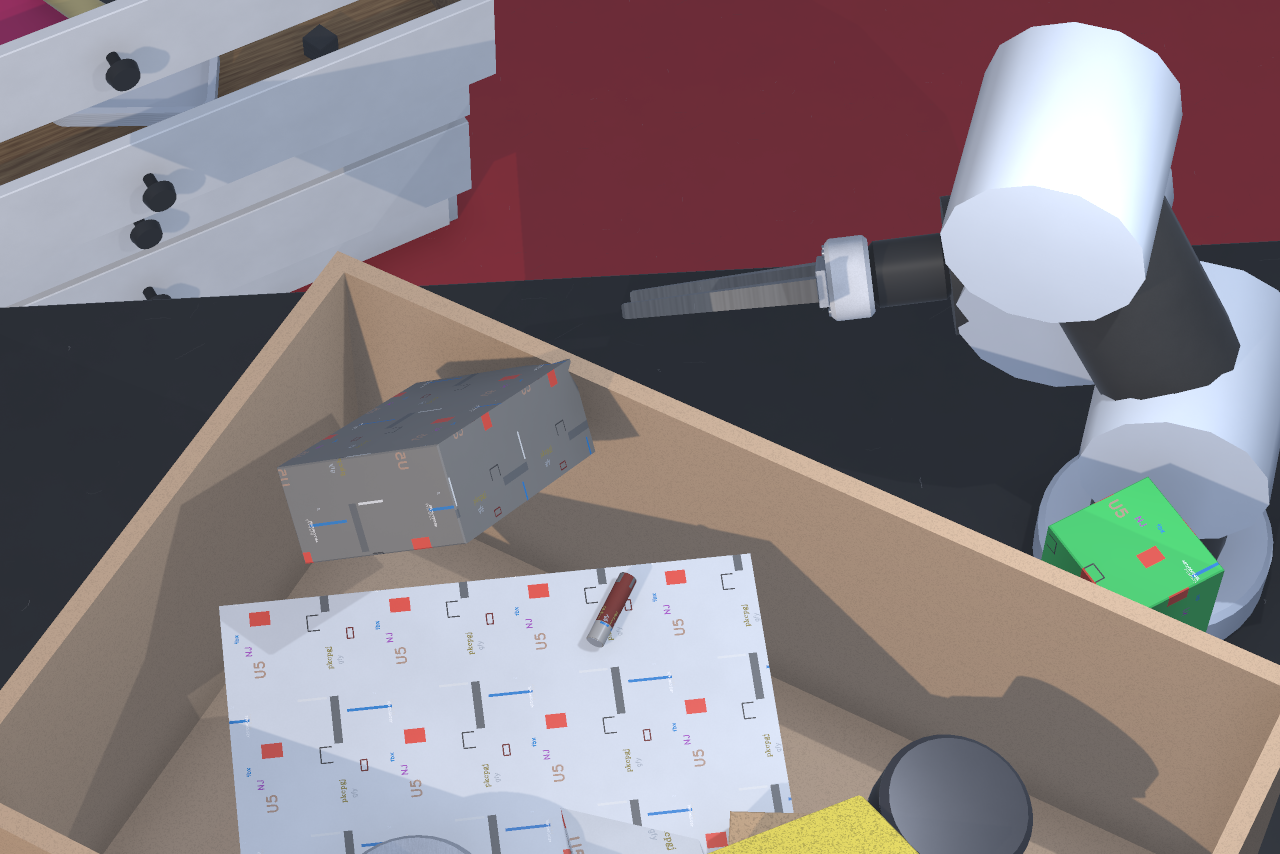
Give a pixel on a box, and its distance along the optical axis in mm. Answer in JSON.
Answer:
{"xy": [436, 462], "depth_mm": 1635}

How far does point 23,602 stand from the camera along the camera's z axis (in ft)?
6.305

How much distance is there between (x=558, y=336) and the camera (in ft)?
6.716

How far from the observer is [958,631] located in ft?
5.764

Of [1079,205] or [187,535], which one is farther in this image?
[187,535]

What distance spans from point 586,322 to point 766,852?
0.528 meters

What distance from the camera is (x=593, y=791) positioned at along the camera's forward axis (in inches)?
66.91

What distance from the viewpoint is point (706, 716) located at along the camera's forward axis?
5.653ft

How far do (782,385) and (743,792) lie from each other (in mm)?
394

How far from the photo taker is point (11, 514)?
6.429ft

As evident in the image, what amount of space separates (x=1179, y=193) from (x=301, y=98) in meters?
0.923

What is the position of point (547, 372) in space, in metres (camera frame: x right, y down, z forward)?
(-0.051, -0.030, 1.739)

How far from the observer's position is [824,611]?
1.811 m

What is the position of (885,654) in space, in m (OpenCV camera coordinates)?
(0.141, 0.131, 1.813)

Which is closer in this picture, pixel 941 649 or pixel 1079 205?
pixel 1079 205

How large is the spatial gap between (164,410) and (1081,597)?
0.641 m

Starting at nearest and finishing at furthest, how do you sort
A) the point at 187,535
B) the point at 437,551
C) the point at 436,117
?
1. the point at 187,535
2. the point at 437,551
3. the point at 436,117

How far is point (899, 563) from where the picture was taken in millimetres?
1735
